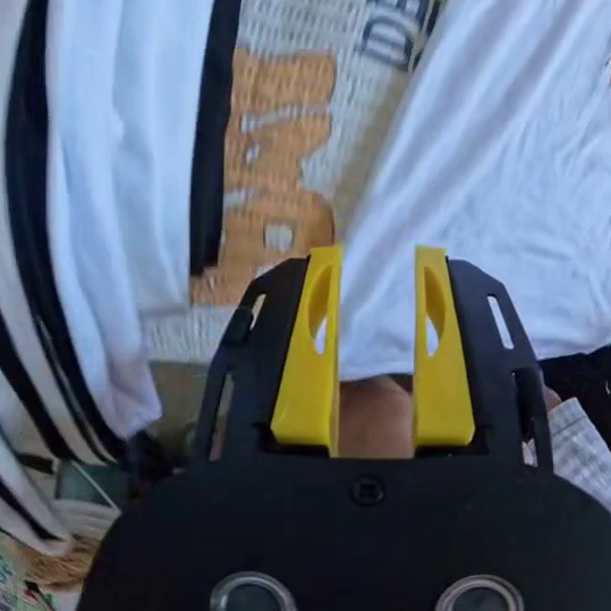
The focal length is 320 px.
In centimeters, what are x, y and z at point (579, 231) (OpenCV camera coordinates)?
(28.8, -6.7, 24.8)

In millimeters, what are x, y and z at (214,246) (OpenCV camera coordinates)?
(-53, -32, 180)

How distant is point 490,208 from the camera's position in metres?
0.208

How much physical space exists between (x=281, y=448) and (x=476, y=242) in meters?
0.221

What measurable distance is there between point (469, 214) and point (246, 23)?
197mm

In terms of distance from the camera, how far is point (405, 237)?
8.11 inches

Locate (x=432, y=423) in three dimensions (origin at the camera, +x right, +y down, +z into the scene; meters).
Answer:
(0.026, 0.027, 0.065)

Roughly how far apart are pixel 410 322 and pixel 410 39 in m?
0.205

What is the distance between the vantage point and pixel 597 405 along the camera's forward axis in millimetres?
561

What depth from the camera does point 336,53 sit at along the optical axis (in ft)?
0.448

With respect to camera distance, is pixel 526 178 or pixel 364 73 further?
pixel 526 178

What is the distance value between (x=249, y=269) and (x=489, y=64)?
0.210 m

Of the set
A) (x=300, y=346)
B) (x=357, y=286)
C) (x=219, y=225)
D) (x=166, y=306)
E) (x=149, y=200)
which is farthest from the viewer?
(x=357, y=286)

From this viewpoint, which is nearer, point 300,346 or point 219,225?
point 300,346

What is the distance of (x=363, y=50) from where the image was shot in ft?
0.447

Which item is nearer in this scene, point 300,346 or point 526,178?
point 300,346

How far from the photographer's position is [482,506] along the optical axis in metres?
0.045

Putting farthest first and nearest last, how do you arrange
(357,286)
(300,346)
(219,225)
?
(357,286) → (219,225) → (300,346)

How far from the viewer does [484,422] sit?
62mm

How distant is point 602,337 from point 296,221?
0.556 meters

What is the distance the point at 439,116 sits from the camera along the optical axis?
0.163 meters

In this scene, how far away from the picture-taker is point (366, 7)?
0.122m

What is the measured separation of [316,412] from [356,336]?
0.576 ft
